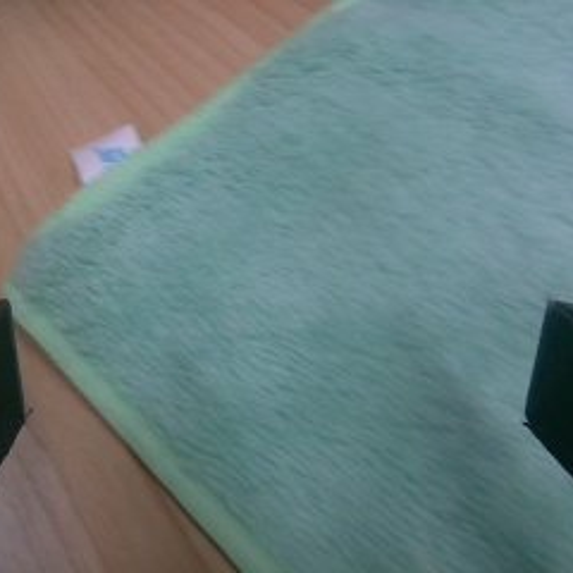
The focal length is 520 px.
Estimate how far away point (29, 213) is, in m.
0.149
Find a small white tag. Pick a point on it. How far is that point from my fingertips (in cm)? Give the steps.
Where the fingertips would meet: pixel (267, 316), depth ≈ 11.2 cm
Small white tag: pixel (106, 149), depth ≈ 15.7 cm
Ahead = object depth - fingertip depth = 15.7 - 11.2 = 4.5 cm
Right of the fingertips ≈ -4.5 cm
Down from the fingertips ≈ -4.8 cm
Straight-line distance = sqrt(ahead^2 + right^2 + down^2) = sqrt(4.5^2 + (-4.5)^2 + (-4.8)^2) = 8.0 cm
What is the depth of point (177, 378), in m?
0.125
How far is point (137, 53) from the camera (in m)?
0.173
